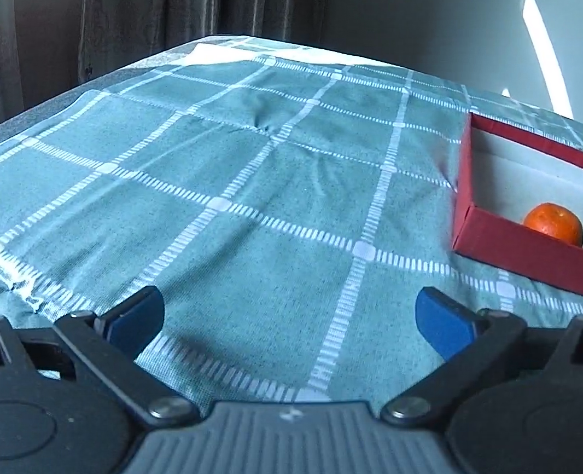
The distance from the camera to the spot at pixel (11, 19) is 48.4 cm.
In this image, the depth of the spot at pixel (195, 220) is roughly 23.0 cm.
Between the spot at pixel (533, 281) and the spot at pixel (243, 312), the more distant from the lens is the spot at pixel (533, 281).
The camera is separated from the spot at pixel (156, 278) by 18.8 cm.
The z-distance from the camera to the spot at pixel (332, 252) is 22.5 cm.
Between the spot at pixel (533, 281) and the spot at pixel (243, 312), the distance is 17.8 cm.
